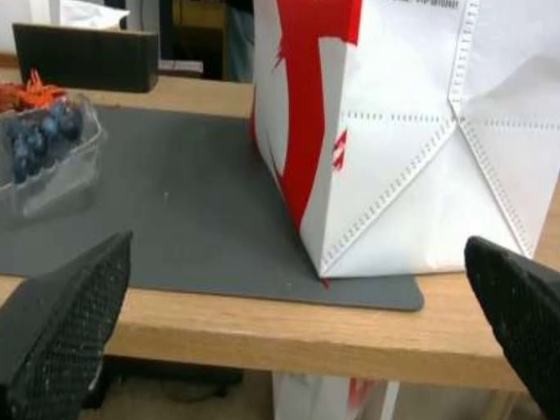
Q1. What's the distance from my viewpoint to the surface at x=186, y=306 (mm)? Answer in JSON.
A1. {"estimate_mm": 277}

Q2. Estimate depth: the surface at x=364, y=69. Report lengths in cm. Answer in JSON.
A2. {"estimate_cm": 27.1}

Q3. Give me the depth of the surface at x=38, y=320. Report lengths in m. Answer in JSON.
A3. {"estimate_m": 0.075}

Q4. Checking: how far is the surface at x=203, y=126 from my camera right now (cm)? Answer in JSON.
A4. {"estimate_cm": 59.7}

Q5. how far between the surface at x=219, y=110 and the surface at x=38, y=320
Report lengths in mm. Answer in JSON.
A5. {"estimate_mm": 635}

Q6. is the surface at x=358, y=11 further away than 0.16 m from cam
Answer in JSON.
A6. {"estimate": true}

